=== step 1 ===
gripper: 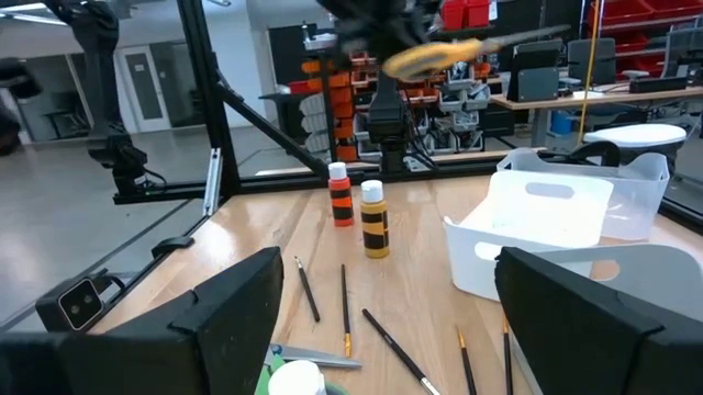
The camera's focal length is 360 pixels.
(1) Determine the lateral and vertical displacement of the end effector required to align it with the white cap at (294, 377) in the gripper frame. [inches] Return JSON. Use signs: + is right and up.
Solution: {"right_in": -1.7, "up_in": -4.0}
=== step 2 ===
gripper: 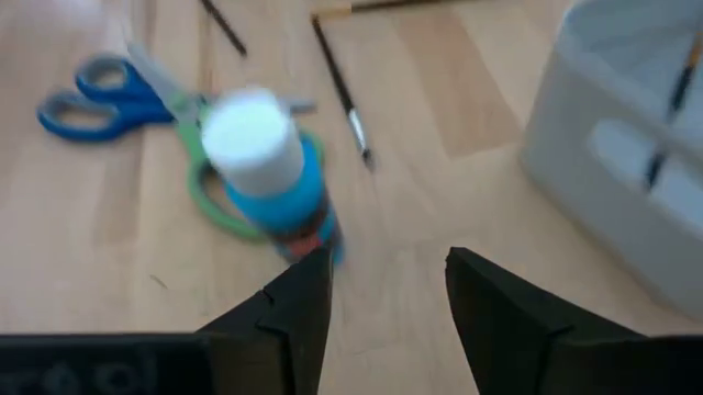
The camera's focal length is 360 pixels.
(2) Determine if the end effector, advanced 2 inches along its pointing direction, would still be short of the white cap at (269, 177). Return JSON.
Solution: {"estimate": false}
